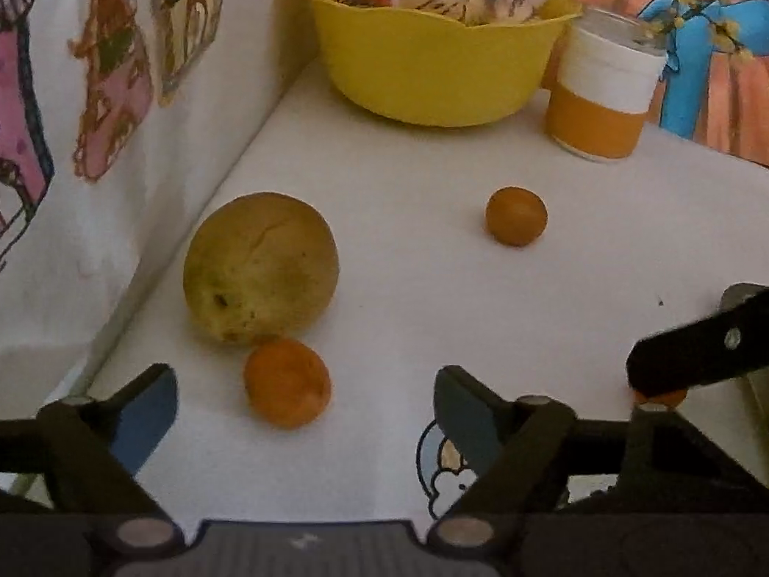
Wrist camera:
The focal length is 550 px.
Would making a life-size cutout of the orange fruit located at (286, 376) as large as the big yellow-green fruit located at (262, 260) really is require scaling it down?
no

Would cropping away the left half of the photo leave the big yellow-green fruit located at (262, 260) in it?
no

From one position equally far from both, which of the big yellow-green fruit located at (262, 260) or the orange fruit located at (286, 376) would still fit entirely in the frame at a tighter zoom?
the orange fruit

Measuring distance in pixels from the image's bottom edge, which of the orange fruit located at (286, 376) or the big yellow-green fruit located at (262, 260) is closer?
the orange fruit

